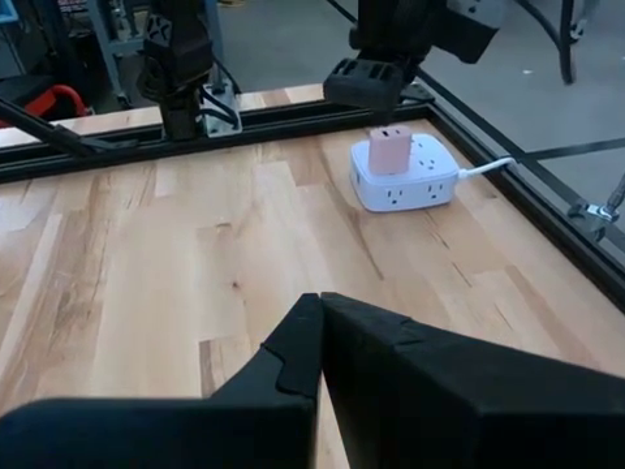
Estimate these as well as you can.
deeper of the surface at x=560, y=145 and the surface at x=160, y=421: the surface at x=560, y=145
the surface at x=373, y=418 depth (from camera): 6.7 cm
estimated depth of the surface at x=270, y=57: 300.1 cm
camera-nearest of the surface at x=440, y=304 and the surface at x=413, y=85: the surface at x=440, y=304
